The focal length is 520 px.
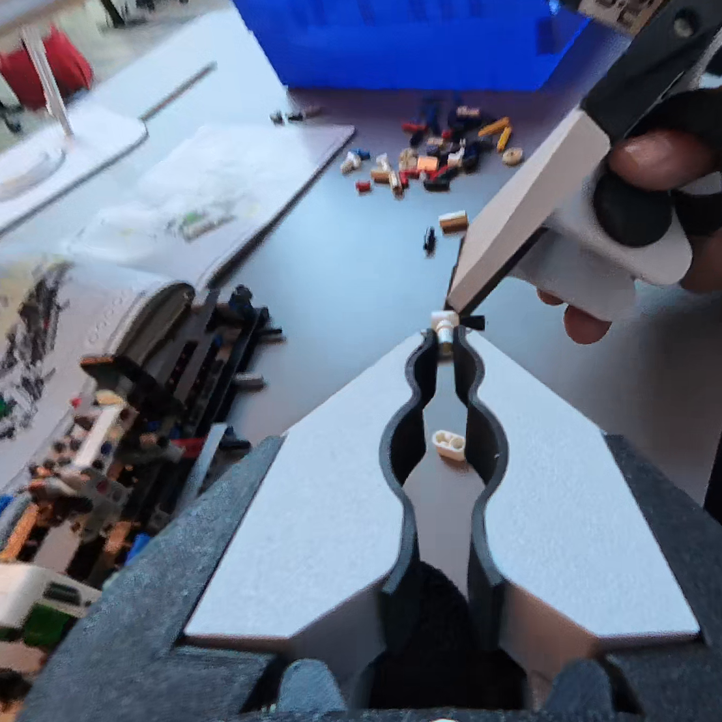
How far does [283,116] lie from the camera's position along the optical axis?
500 millimetres

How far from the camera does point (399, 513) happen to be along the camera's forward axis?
0.261 ft

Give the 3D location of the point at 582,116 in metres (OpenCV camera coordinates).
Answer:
(0.064, -0.068, 0.143)

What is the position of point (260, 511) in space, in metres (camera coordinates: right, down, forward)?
(-0.014, 0.024, 0.083)

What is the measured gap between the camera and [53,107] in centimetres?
61.4

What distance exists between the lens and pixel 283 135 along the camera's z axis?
471 millimetres

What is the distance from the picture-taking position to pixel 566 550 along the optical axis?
0.227ft

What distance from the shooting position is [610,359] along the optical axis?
21.5 centimetres

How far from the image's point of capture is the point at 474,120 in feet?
1.223

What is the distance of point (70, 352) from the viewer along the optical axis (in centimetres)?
33.7

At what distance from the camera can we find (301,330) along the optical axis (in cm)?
30.4
